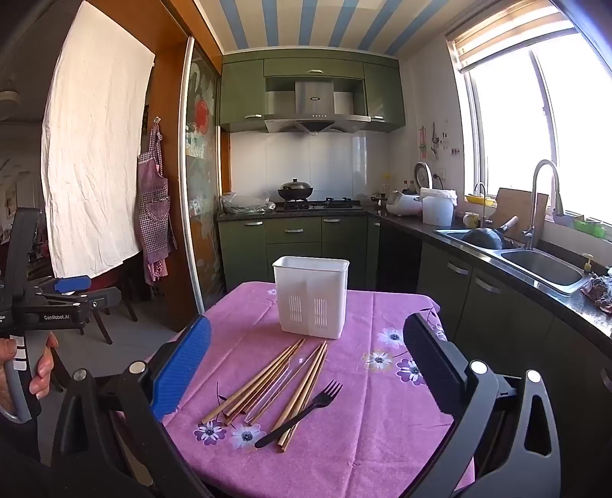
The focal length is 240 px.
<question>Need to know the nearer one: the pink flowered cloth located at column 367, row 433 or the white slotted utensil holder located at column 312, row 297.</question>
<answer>Between the pink flowered cloth located at column 367, row 433 and the white slotted utensil holder located at column 312, row 297, the one that comes first in depth is the pink flowered cloth.</answer>
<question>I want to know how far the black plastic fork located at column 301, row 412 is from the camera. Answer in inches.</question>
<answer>Looking through the camera, the black plastic fork located at column 301, row 412 is about 11.5 inches away.</answer>
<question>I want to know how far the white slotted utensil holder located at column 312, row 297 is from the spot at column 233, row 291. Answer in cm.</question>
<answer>Straight-line distance, the white slotted utensil holder located at column 312, row 297 to the spot at column 233, row 291: 34.7 centimetres.</answer>
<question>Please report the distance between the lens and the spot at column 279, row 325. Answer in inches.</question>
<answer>Measured from the camera, the spot at column 279, row 325 is 20.7 inches away.</answer>
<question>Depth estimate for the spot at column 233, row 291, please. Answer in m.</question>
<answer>In camera coordinates, the spot at column 233, row 291 has a depth of 0.703 metres.</answer>
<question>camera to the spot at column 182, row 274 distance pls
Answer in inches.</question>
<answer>The estimated depth of the spot at column 182, row 274 from the camera is 55.8 inches.</answer>
